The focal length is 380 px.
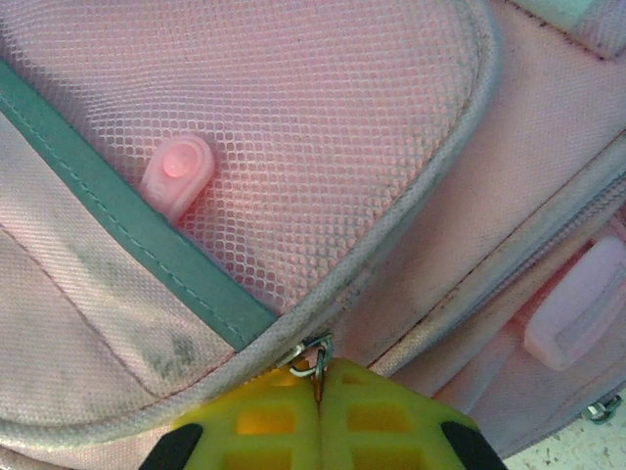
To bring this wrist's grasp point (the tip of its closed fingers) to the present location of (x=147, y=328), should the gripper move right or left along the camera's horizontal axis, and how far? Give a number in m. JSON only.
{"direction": "left", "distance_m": 0.035}

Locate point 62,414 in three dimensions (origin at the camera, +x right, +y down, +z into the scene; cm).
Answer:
(-5.0, 3.5, 7.5)

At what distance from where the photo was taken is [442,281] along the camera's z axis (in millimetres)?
86

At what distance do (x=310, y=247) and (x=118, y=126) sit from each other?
0.056 m

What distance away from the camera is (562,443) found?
0.524ft

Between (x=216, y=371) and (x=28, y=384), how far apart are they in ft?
0.133

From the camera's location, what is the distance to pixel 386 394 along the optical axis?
0.072m

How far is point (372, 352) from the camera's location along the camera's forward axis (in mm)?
89

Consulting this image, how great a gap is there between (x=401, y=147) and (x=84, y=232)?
72 mm

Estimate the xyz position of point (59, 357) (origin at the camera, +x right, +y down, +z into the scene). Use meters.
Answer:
(-0.053, 0.025, 0.079)

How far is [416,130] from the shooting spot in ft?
0.268

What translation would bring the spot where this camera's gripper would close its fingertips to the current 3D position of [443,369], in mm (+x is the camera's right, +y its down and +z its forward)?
(31, -2, 2)

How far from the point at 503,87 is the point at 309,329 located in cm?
6.8

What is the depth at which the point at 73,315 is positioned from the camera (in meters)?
0.082

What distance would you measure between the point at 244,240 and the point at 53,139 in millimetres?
55

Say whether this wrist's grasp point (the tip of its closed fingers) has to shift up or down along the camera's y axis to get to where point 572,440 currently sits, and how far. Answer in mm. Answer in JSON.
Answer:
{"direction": "down", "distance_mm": 50}

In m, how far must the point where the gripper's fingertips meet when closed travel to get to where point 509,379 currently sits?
0.052

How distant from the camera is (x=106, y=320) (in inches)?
3.14

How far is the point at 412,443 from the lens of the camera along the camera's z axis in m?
0.058

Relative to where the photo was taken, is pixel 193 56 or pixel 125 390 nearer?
pixel 125 390

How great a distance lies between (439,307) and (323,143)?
0.147ft

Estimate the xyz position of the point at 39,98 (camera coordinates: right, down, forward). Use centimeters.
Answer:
(-7.0, -3.6, 9.6)

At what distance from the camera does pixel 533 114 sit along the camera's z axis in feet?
0.282
